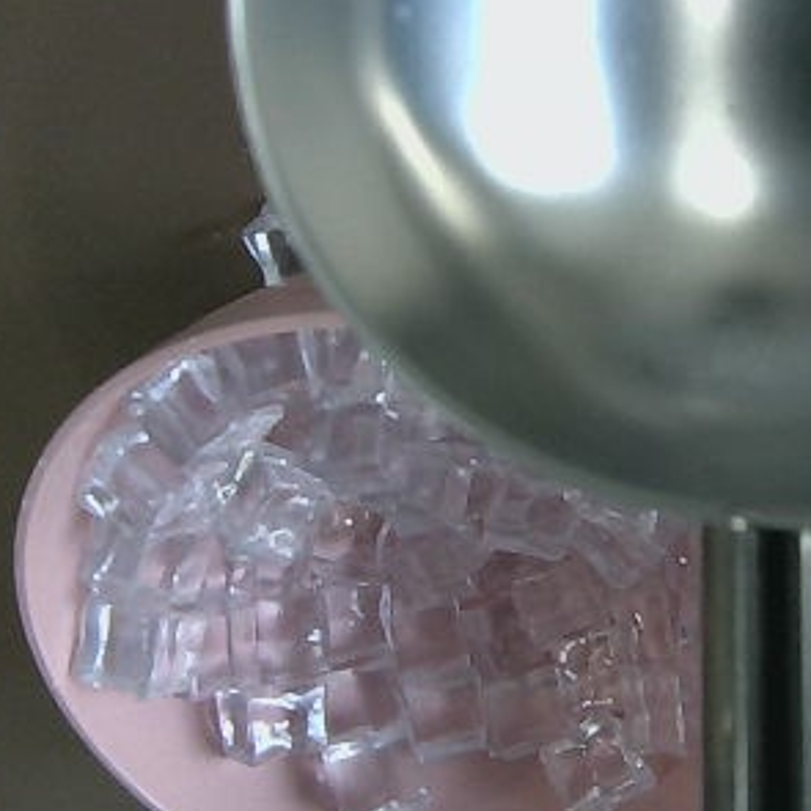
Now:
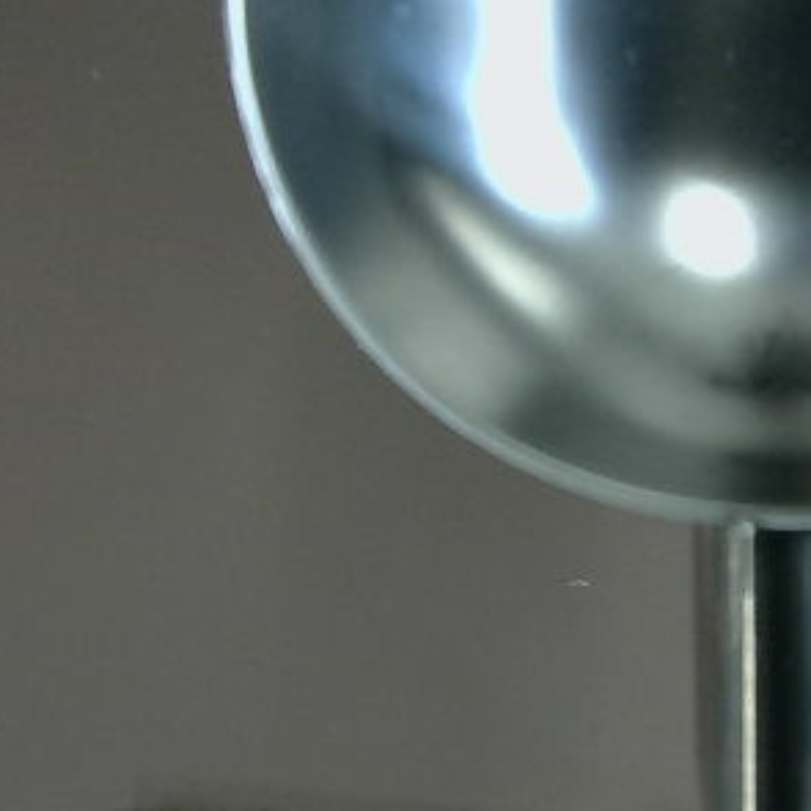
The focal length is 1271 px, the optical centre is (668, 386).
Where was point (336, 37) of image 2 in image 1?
moved
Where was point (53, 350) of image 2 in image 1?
out of view
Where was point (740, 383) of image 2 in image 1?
moved
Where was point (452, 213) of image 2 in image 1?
moved
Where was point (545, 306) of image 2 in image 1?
moved
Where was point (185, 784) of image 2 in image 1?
out of view
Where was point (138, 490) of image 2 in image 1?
out of view
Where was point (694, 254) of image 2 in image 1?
moved
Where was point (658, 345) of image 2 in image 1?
moved
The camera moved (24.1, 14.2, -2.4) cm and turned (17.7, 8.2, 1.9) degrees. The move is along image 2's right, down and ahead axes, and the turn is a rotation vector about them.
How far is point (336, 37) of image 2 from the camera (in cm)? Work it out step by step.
Match in image 1: it moved, so can't triangulate
Depth by eye ≈ 11.1 cm
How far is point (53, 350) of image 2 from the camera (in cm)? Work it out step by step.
Match in image 1: out of view, so can't triangulate
Depth by eye ≈ 36.7 cm
